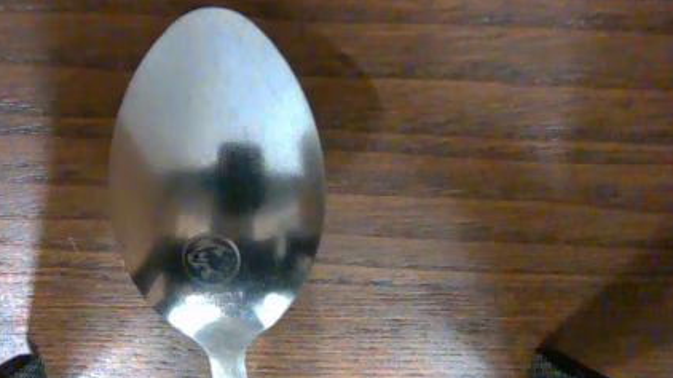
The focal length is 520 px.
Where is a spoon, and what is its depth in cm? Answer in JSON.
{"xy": [217, 169], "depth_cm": 6.5}
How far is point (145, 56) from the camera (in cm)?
6.9
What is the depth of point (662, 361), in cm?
9.6
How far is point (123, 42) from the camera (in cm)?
6.8
